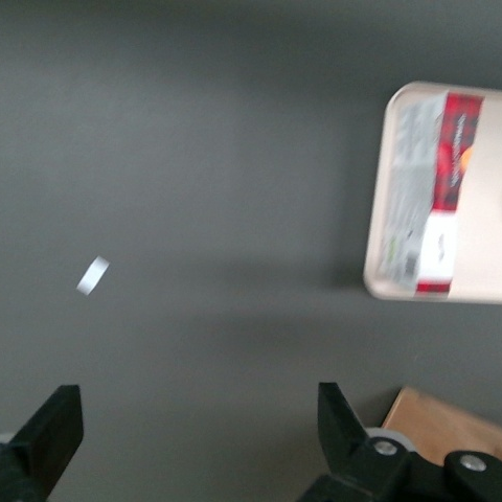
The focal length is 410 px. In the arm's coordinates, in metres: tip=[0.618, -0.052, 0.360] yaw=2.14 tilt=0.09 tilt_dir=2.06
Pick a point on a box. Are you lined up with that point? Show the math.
Box: pixel (428, 187)
Where the gripper would land: (191, 250)
Error right in the picture ≈ 0.250 m
Error up in the picture ≈ 0.077 m
Picture right, in the arm's axes = (cos(yaw), sin(yaw)) = (cos(2.14), sin(2.14)) = (-0.539, 0.842)
Picture up, in the arm's axes = (-sin(yaw), cos(yaw)) = (-0.842, -0.539)
Move = error right × picture right + error up × picture up = 0.250 × (-0.539, 0.842) + 0.077 × (-0.842, -0.539) = (-0.200, 0.169) m
Target = tip + move = (0.618, -0.052) + (-0.200, 0.169) = (0.418, 0.117) m
Distance to move = √((-0.200)² + 0.169²) = 0.262 m
Lined up (within 0.02 m)? 0.262 ≥ 0.02, so no
